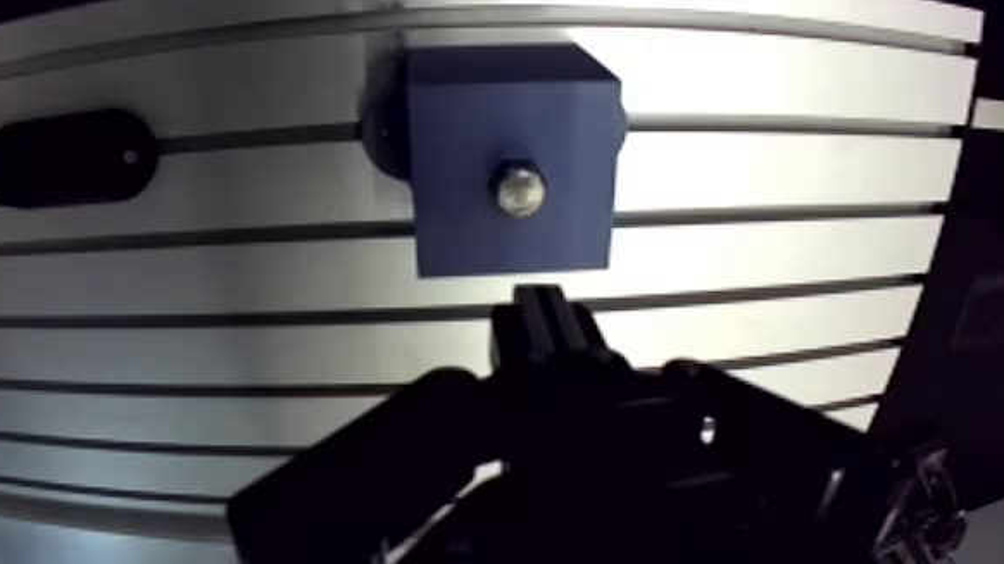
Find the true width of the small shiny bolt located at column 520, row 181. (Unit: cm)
It's about 1.7 centimetres across.
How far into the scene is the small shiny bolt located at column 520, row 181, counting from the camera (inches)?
Somewhere near 8.9 inches.
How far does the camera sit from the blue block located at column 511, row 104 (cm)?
I'd estimate 22.0 centimetres.
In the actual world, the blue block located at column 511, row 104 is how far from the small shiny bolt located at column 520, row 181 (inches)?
approx 1.1 inches
